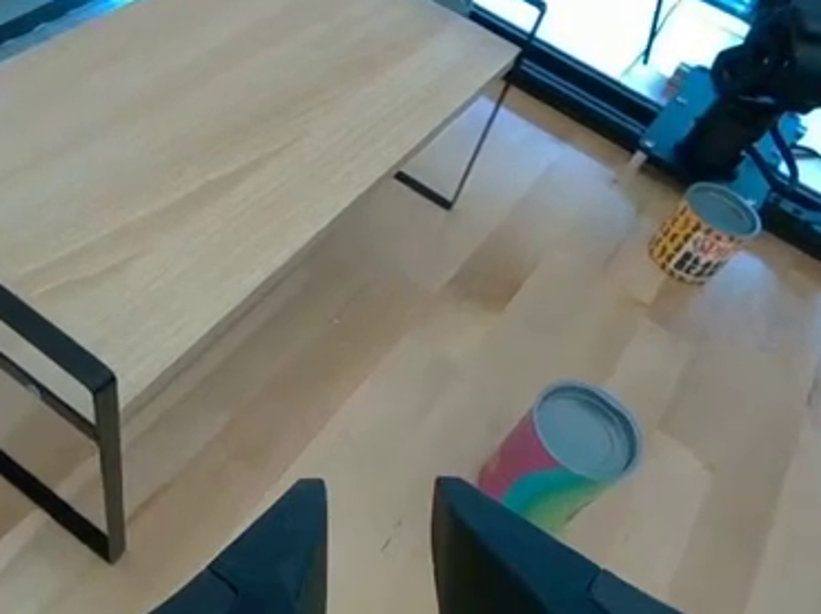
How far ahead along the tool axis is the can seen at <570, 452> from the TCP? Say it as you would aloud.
twenty-six centimetres

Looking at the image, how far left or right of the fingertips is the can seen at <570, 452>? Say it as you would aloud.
thirteen centimetres right

